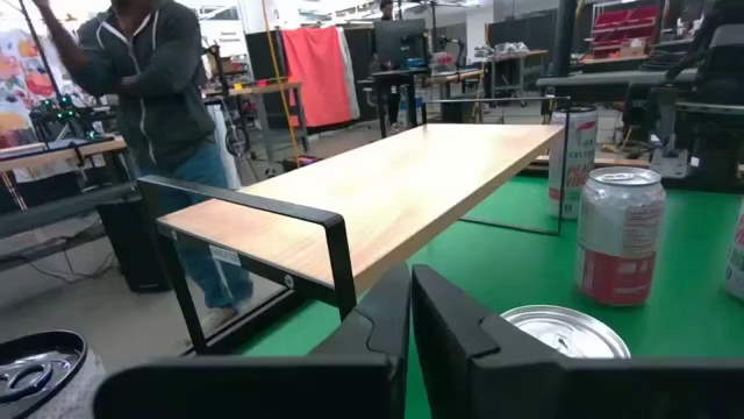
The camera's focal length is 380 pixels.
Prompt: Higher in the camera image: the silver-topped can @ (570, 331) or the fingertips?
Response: In the camera image, the fingertips appear higher than the silver-topped can @ (570, 331).

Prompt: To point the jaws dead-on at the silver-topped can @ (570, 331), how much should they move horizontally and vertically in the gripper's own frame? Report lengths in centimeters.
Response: It's 15.9 cm to the right and 15.2 cm down.

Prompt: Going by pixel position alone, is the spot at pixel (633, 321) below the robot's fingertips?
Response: Yes.

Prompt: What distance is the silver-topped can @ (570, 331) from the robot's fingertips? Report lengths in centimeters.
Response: Around 28.1 cm to the silver-topped can @ (570, 331).

